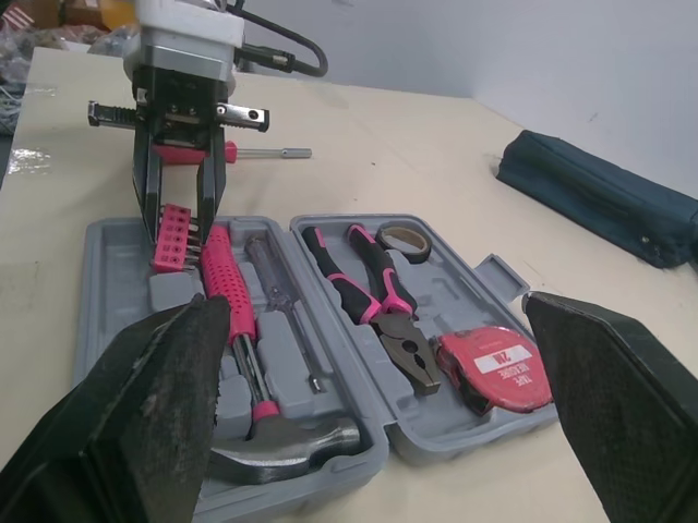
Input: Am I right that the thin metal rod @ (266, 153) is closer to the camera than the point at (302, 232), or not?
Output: no
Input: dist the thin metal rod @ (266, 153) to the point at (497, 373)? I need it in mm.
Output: 332 millimeters
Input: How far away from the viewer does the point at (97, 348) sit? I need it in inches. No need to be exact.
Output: 8 inches
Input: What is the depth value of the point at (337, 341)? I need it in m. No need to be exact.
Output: 0.23 meters
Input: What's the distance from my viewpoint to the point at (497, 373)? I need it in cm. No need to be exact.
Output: 24 centimeters
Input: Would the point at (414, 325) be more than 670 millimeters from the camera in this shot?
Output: no
